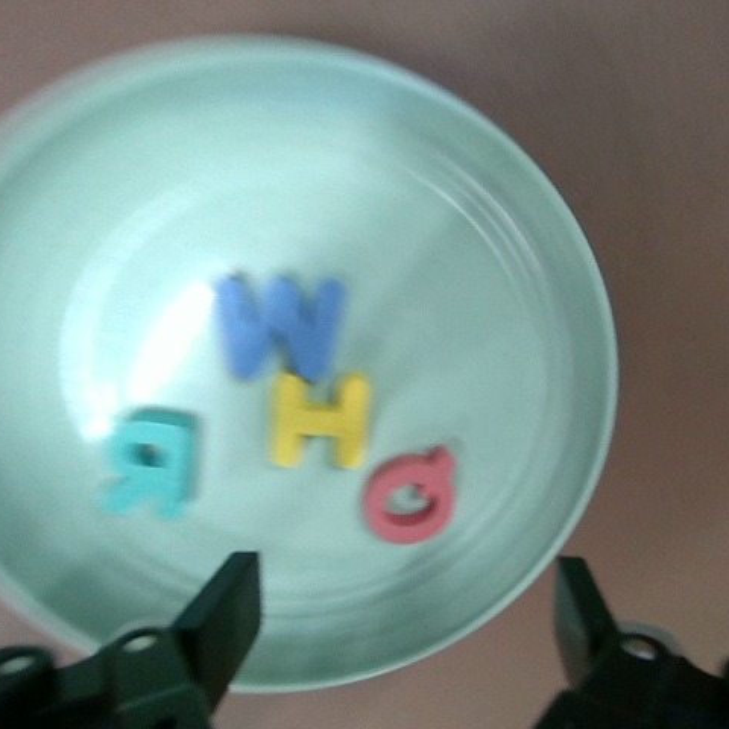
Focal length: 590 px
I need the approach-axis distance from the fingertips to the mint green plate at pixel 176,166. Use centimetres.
Roughly 1.1 centimetres.
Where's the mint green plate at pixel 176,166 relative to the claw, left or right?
Left.
